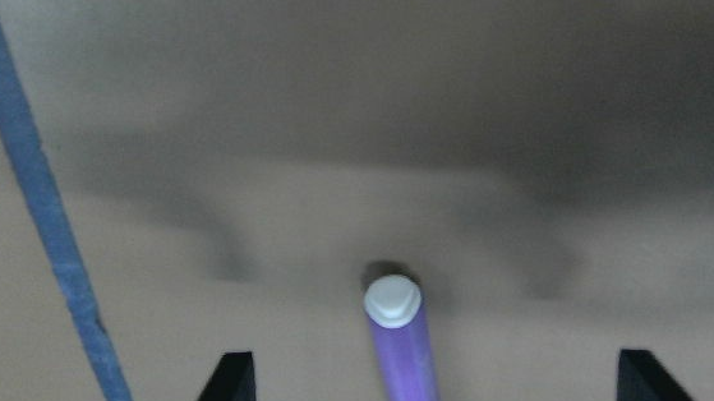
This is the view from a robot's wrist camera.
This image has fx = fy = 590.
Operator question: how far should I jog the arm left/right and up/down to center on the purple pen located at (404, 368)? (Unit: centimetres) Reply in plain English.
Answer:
Translate 0.9 cm to the left and 0.7 cm down.
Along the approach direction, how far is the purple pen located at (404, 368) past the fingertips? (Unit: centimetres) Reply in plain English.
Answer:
Around 0.8 cm forward.
